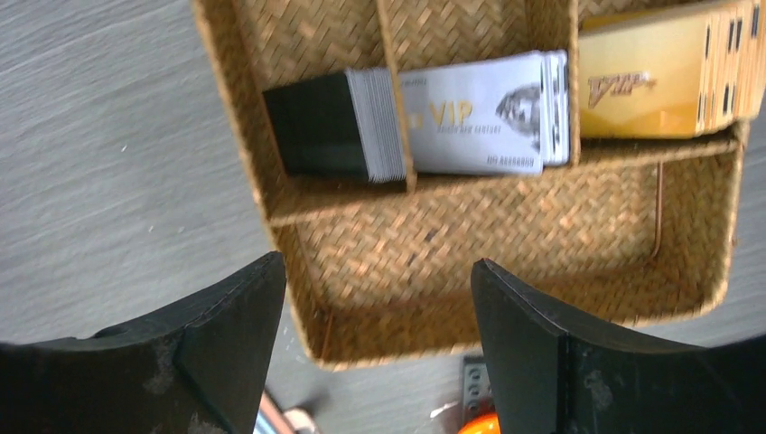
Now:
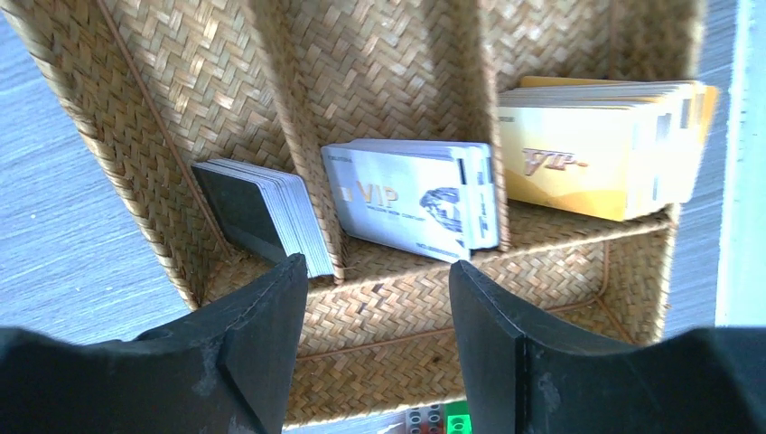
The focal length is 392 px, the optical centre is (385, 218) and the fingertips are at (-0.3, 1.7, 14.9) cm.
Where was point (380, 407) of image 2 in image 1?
[434, 348]
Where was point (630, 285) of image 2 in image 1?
[688, 235]
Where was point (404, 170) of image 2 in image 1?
[482, 79]
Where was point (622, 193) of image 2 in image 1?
[693, 104]
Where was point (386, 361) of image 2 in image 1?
[434, 315]
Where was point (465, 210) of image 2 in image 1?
[541, 115]
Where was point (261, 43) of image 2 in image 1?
out of view
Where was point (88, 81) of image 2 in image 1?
out of view
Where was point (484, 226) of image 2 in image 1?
[556, 137]
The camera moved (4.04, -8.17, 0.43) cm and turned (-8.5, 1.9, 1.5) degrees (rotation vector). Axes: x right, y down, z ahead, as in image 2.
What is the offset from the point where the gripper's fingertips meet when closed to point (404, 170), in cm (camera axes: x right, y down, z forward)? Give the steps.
Same point in image 1: (482, 79)
Lens distortion: small
Without the rotation = (482, 79) rotated by (8.5, -1.9, -1.5) degrees = (470, 8)
Disparity in y = 8 - 170 = -162 px
Pixels from centre = 8 - 218 = -210 px
Depth = (focal length × move down - pixels from centre × move ahead) / disparity = (392 × (-8.17) - (-210) × 0.43) / (-162) = (-3202.64 - (-90.3)) / (-162) = -3112.34 / (-162) = 19.2 cm
Right of the camera = (x - centre x) × depth / focal length = (404 - 385) × 19.2 / 392 = 0.9 cm
Down from the camera = (y - centre y) × depth / focal length = (170 - 218) × 19.2 / 392 = -2.4 cm
From the fingertips = (right, down, depth) - fingertips = (0.9, -2.4, 19.2) - (-0.3, 1.7, 14.9) = (1.2, -4.1, 4.3) cm
Between the fingers? no
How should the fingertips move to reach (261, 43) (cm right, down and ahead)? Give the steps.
Same point in image 1: out of view, so can't triangulate
Estimated depth ≈ 14.8 cm
Right of the camera = (x - centre x) × depth / focal length = (261 - 385) × 14.8 / 392 = -4.7 cm
Down from the camera = (y - centre y) × depth / focal length = (43 - 218) × 14.8 / 392 = -6.6 cm
From the fingertips = (right, down, depth) - fingertips = (-4.7, -6.6, 14.8) - (-0.3, 1.7, 14.9) = (-4.4, -8.3, -0.1) cm
Between the fingers? no
